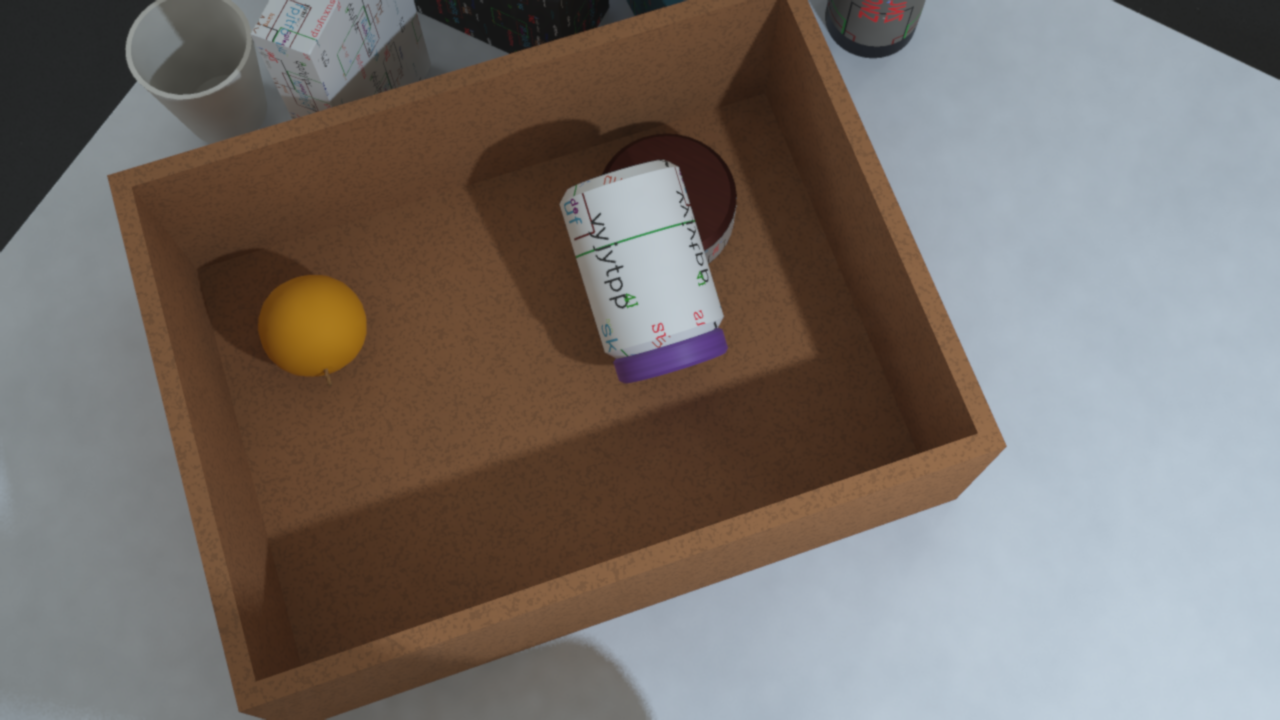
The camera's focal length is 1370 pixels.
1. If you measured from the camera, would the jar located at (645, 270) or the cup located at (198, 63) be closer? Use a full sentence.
In this photo, of the jar located at (645, 270) and the cup located at (198, 63), the one closer to the camera is the jar.
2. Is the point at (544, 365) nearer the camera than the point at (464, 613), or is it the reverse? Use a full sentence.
Comparing the point at (544, 365) and the point at (464, 613), the smaller distance from the camera belongs to the point at (464, 613).
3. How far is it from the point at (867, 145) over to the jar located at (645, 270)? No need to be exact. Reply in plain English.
Straight-line distance, the point at (867, 145) to the jar located at (645, 270): 14 centimeters.
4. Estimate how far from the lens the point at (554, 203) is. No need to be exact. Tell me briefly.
The depth of the point at (554, 203) is 87 centimeters.
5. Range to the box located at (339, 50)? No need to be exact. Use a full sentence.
The distance from the camera to the box located at (339, 50) is 76 centimeters.
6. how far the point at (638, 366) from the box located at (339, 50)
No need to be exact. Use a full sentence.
The straight-line distance between the point at (638, 366) and the box located at (339, 50) is 24 centimeters.
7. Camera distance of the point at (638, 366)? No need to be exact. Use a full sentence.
Seen from the camera, the point at (638, 366) lies at a depth of 76 centimeters.
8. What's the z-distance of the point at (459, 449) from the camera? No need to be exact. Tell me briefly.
The camera depth at the point at (459, 449) is 82 centimeters.
